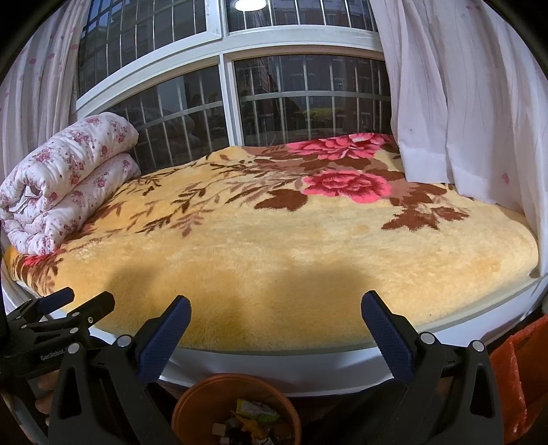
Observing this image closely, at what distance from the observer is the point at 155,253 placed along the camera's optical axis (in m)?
0.272

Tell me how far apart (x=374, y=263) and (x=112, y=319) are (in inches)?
12.51

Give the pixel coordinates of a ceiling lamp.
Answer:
(249, 4)

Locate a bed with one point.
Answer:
[308, 369]

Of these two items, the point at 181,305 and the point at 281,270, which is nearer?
the point at 181,305

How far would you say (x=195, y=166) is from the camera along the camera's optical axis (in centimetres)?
65.6

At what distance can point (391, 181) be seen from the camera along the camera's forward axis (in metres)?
0.445

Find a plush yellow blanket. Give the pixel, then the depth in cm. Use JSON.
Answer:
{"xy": [291, 259], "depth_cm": 22.9}

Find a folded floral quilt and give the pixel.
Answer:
(65, 185)

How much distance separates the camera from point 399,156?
22.76 inches

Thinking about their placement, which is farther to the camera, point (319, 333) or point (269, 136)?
point (269, 136)

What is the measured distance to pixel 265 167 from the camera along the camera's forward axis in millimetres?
579

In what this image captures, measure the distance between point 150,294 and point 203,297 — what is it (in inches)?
2.78

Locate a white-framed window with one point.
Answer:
(225, 102)

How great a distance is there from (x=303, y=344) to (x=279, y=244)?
0.127m

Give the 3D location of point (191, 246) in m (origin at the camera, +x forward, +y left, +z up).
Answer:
(0.272, 0.116, -0.012)

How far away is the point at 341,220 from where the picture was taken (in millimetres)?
314

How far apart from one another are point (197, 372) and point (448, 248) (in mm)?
498

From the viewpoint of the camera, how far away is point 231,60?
21.21 inches

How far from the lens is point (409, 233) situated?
24.1 cm

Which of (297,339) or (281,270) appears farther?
(281,270)

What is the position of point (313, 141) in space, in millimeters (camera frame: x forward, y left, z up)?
(718, -138, 357)
